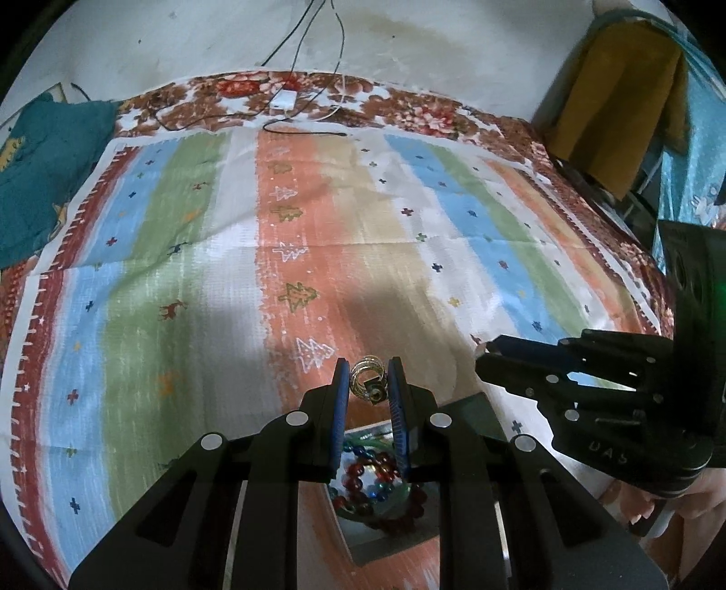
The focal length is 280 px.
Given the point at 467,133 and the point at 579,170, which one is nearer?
the point at 467,133

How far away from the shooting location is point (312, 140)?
51.9cm

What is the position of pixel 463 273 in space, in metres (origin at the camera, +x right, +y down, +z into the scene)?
(0.135, -0.037, 0.379)

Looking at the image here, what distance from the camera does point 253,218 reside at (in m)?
0.334

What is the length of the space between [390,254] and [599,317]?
0.458 metres

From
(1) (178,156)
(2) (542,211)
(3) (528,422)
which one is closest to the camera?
(3) (528,422)

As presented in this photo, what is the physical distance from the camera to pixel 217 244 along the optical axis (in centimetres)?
29.5

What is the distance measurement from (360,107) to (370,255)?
0.615 metres

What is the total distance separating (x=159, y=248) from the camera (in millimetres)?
278

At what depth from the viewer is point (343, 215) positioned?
0.391 m

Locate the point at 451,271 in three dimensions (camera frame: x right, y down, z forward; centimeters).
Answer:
(11.6, -4.0, 37.5)

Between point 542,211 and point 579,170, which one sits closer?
point 542,211

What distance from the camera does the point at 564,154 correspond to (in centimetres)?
90.4

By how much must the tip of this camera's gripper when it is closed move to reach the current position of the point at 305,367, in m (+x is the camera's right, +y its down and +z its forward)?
(-0.057, 0.028, 0.116)

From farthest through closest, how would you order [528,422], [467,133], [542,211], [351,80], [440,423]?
1. [467,133]
2. [351,80]
3. [542,211]
4. [528,422]
5. [440,423]

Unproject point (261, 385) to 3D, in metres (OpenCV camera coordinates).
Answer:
(-0.094, 0.075, 0.225)

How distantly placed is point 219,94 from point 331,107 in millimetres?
349

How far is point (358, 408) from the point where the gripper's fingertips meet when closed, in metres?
0.124

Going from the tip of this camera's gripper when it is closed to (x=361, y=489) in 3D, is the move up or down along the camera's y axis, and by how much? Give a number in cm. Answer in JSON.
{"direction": "down", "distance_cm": 12.0}

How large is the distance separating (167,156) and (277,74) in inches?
20.79

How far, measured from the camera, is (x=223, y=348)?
235mm

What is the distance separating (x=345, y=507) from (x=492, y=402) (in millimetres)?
182

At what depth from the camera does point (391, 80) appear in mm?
795

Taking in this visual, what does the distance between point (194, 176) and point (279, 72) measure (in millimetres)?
603

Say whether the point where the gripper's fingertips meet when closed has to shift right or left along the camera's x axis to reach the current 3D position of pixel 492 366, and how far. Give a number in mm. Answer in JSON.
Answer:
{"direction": "right", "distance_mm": 70}

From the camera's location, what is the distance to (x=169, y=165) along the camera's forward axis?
1.252 feet

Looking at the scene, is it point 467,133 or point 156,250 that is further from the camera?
point 467,133
